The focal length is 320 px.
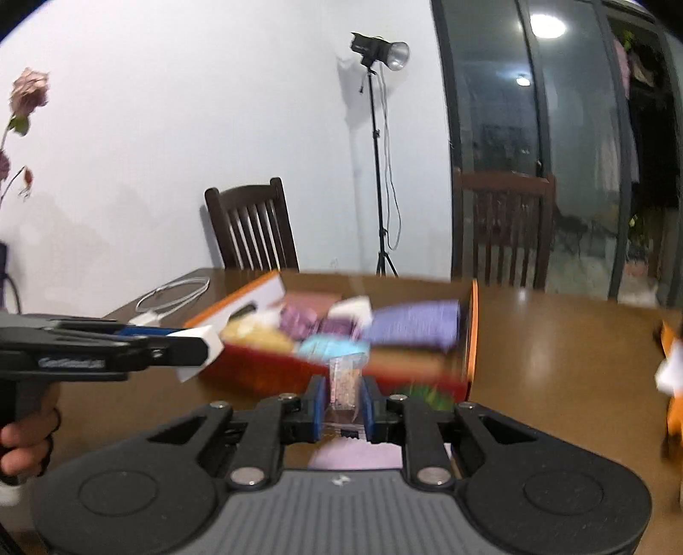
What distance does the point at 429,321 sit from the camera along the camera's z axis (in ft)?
1.29

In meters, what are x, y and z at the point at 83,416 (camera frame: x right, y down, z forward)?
(-0.343, 0.142, 0.298)

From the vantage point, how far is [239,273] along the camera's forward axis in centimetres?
78.8

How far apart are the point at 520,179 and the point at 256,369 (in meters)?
1.07

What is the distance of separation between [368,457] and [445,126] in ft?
6.04

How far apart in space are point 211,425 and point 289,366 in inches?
8.50

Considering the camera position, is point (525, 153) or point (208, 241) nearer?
point (208, 241)

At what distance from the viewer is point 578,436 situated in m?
0.22

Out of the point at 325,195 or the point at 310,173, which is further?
the point at 325,195

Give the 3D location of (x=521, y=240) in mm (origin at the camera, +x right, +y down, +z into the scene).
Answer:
(713, -274, 1101)

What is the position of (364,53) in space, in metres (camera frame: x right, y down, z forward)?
(0.115, -1.342, 1.266)

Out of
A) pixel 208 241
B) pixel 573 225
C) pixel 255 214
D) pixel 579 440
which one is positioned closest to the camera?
pixel 579 440

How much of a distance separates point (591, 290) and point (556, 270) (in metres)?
0.32

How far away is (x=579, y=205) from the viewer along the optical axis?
1.46 metres

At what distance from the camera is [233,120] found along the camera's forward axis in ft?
3.00

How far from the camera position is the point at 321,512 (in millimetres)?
46

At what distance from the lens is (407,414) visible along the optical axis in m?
0.09

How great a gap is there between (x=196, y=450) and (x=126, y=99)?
91.0 cm

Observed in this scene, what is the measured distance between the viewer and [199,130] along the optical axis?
79.4cm

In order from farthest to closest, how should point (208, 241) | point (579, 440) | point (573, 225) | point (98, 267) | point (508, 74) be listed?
1. point (573, 225)
2. point (508, 74)
3. point (208, 241)
4. point (98, 267)
5. point (579, 440)

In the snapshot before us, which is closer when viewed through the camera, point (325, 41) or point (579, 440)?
point (579, 440)

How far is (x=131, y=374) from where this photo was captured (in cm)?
38.8

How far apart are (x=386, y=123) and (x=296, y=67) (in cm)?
64.6
